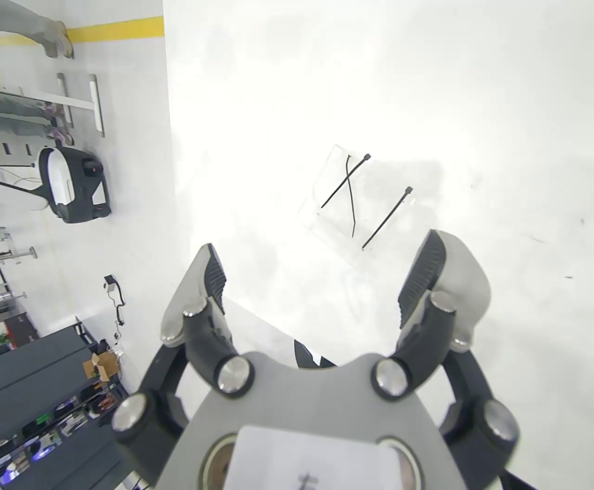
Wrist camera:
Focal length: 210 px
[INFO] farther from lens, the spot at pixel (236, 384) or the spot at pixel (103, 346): The spot at pixel (103, 346).
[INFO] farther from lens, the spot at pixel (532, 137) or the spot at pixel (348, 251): The spot at pixel (348, 251).
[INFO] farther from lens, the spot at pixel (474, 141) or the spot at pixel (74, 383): The spot at pixel (74, 383).
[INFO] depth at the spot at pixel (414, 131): 19.8 centimeters.
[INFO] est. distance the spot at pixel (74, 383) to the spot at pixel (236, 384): 586.1 centimeters.
